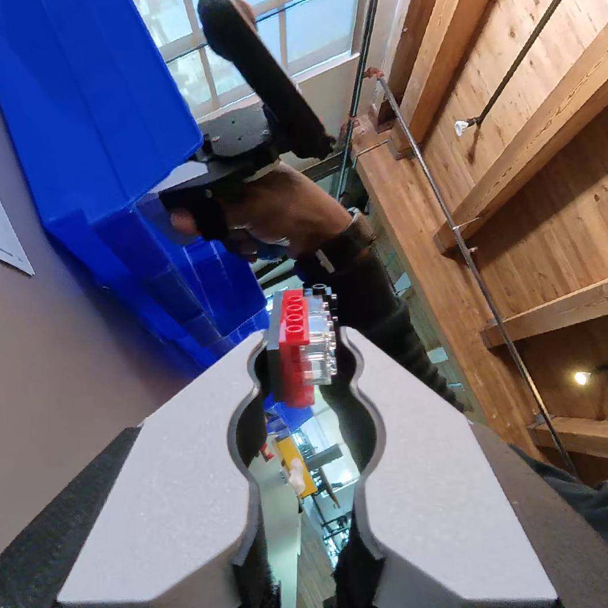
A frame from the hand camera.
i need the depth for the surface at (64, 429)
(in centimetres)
18.0 centimetres.
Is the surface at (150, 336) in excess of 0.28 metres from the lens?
Yes.
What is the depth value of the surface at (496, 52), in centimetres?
394.1 centimetres.
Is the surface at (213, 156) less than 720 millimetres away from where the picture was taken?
Yes.
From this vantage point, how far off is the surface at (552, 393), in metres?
4.760 metres.
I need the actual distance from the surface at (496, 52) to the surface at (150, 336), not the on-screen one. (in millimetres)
4310 millimetres.
